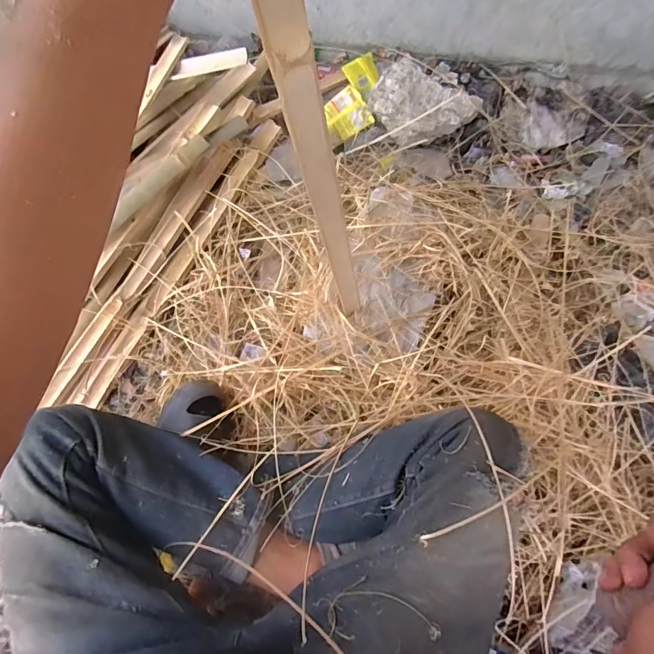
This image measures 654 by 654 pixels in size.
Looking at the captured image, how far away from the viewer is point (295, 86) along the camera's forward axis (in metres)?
0.27

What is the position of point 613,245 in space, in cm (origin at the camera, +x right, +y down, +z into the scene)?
(59.0, -16.7, 83.7)

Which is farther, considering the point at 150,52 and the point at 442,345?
the point at 442,345

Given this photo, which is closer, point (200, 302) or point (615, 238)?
point (200, 302)

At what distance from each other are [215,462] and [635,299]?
2.666ft

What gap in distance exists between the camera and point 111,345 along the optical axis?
72.9 centimetres

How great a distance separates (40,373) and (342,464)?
1.434ft

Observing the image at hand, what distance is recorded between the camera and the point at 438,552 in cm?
43.5

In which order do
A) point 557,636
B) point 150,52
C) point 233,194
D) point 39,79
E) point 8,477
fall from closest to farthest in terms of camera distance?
point 39,79 → point 150,52 → point 8,477 → point 557,636 → point 233,194

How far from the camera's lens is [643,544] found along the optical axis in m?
0.28

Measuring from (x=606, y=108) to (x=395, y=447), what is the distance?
1.05 meters

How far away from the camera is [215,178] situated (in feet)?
2.72

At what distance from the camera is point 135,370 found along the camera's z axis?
2.440 feet

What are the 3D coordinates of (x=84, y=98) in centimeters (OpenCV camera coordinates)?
(-9.6, -9.0, 16.1)

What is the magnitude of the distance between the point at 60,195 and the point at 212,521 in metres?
0.49

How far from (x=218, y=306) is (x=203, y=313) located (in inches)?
1.18

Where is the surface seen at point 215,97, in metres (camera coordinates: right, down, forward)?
(-0.242, -0.501, 0.888)

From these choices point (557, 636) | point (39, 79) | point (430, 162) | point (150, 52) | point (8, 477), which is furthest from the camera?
point (430, 162)

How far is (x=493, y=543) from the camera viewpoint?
1.419 ft

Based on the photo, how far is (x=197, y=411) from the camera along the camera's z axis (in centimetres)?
64.2

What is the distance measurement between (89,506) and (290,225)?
1.860 ft

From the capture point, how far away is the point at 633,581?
26.6 cm

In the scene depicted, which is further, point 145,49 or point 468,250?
point 468,250
